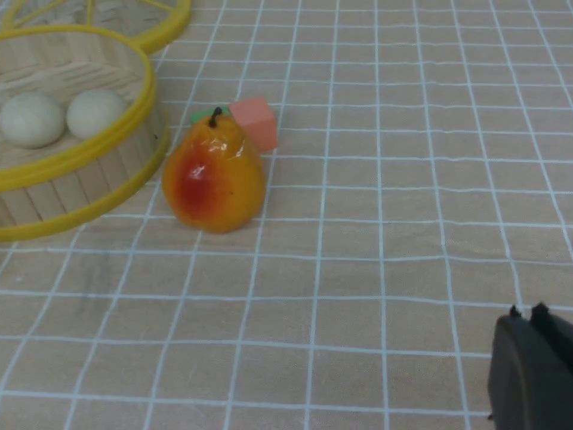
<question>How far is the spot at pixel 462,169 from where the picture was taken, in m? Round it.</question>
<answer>0.48 metres, roughly.</answer>
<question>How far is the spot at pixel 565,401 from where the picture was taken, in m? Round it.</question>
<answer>0.08 metres, roughly.</answer>
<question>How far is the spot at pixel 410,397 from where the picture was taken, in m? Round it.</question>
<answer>0.34 metres, roughly.</answer>
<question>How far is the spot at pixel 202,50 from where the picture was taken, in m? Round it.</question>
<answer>0.63 metres, roughly.</answer>
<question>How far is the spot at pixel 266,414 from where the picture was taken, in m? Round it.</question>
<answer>0.33 metres, roughly.</answer>
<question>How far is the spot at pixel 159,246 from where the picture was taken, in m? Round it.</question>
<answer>0.43 metres, roughly.</answer>
